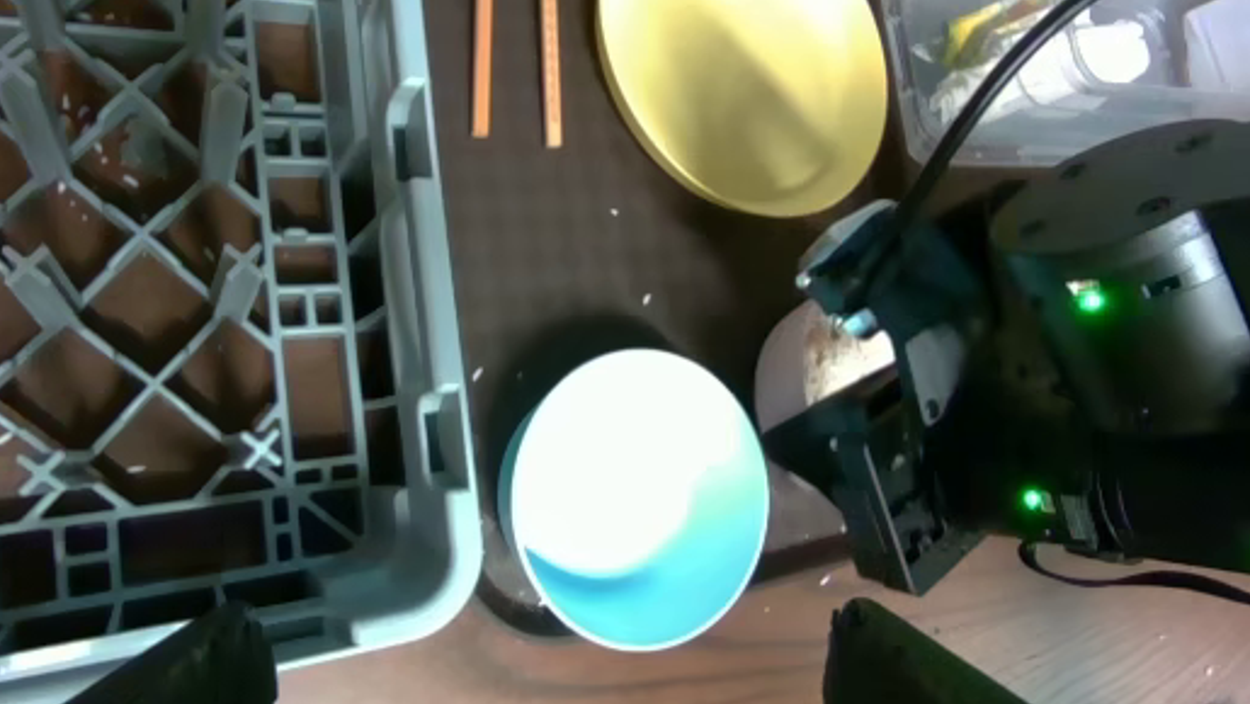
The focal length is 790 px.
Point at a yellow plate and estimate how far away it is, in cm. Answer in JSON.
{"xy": [743, 71], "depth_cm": 42.1}
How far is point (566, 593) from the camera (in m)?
0.330
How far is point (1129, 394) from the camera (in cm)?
19.4
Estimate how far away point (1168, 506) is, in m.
0.215
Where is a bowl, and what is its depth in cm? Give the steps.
Pixel: (637, 472)
Opposite edges: (524, 562), (755, 438)
Size in the image = √((755 - 524)² + (562 - 438)²) = 262 px
True size ≈ 11.2 cm
Depth = focal length × true size / size in the image = 790 × 11.2 / 262 = 33.8 cm
